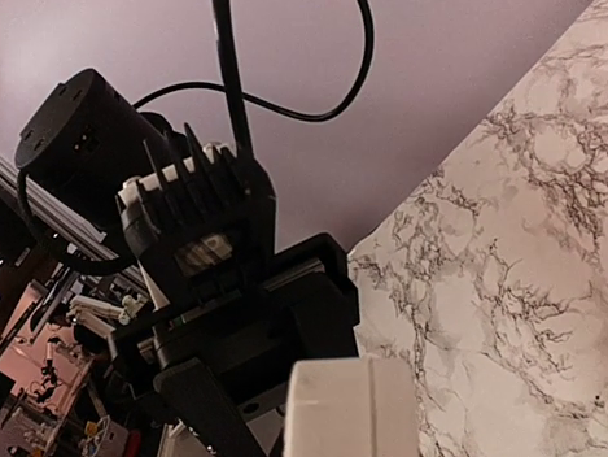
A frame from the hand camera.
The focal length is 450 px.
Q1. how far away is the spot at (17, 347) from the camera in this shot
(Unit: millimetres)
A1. Around 3235 millimetres

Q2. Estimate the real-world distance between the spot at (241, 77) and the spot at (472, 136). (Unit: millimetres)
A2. Around 376 millimetres

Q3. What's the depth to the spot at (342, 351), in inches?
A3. Around 6.0 inches

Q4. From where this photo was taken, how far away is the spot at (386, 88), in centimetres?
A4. Around 69.4 centimetres

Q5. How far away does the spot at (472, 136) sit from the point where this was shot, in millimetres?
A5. Around 650 millimetres

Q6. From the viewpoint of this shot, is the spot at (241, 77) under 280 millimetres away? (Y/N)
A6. N

